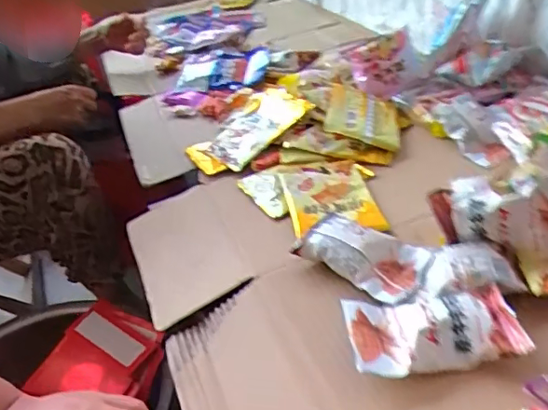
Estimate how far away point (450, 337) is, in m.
0.44
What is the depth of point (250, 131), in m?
0.81
